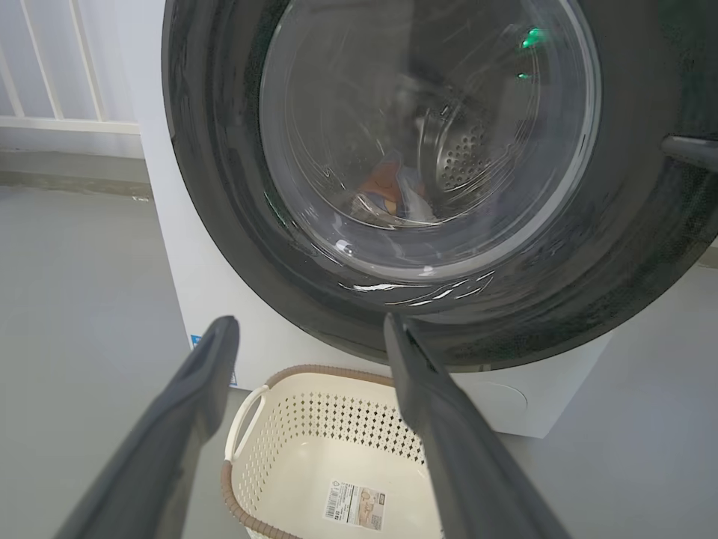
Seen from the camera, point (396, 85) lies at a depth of 13.1 inches.
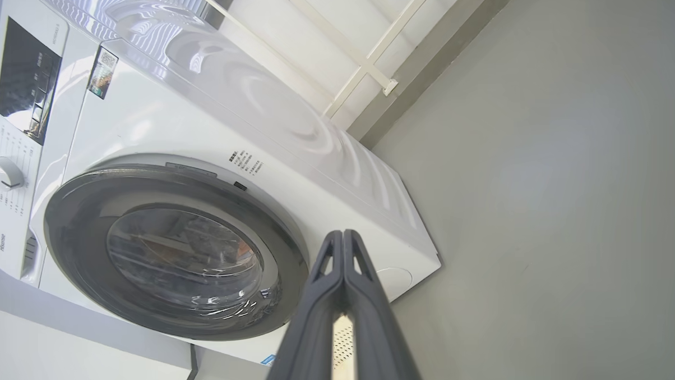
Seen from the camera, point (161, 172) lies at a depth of 14.1 inches.
